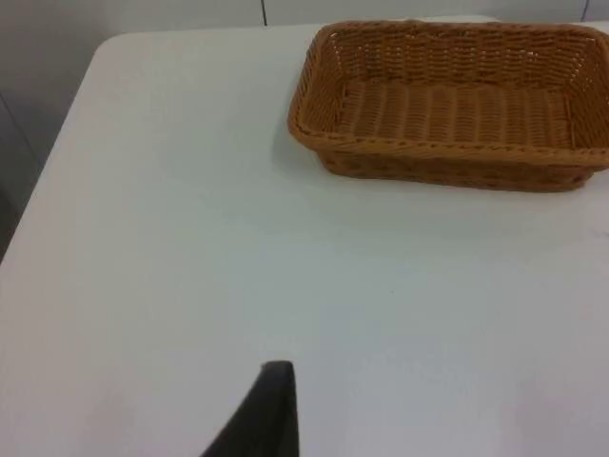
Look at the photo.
the spot at (229, 174) depth value = 58 cm
the spot at (236, 171) camera depth = 58 cm
the spot at (414, 47) depth (from camera) = 63 cm
straight-line distance the spot at (391, 254) to the spot at (236, 171) = 18 cm
the spot at (249, 160) distance to camera = 59 cm
the spot at (206, 157) camera distance = 60 cm
the spot at (391, 254) depth value = 50 cm
